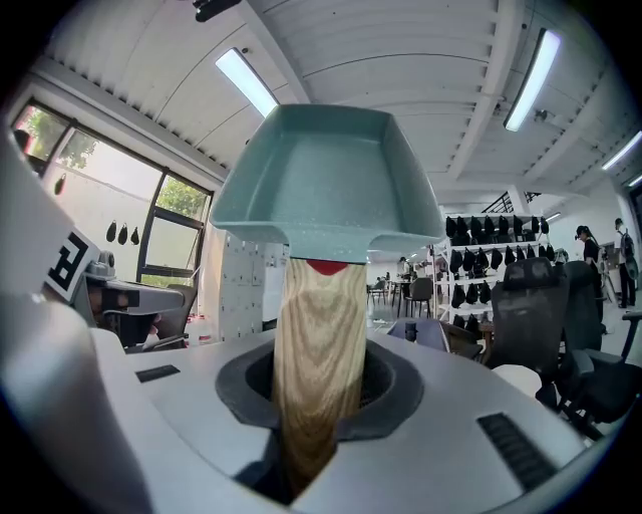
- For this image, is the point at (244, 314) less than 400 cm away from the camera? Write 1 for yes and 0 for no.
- 1
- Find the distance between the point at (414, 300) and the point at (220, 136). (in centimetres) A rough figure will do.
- 408 cm.
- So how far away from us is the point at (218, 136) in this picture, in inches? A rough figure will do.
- 61 in.
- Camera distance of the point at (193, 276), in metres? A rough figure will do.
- 2.04 m.
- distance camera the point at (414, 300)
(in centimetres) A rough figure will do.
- 248 cm.
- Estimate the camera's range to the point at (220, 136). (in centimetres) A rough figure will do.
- 156 cm.
